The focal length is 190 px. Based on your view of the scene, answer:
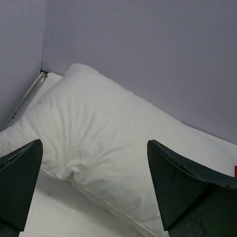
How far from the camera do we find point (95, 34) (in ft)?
2.146

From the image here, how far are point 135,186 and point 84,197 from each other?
0.205 meters

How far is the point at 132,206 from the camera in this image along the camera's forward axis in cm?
43.4

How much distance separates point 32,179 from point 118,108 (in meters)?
0.392

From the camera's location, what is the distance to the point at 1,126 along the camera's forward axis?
62.0 cm

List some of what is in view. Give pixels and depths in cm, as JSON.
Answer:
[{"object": "pillow", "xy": [108, 134], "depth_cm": 45.2}]

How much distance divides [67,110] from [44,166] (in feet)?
0.460

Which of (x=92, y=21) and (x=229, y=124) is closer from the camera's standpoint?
(x=92, y=21)

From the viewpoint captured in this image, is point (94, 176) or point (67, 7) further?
point (67, 7)

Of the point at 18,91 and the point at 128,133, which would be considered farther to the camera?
the point at 18,91

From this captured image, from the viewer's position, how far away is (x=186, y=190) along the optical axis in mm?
83

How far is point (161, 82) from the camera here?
0.759 metres

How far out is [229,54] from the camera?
637 mm

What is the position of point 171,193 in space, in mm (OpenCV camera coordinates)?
(27, 39, 101)

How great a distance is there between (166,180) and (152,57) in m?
0.635

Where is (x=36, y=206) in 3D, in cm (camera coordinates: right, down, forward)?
(-21.9, 23.6, 49.6)

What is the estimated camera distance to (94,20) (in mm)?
620

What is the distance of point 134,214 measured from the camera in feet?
1.456
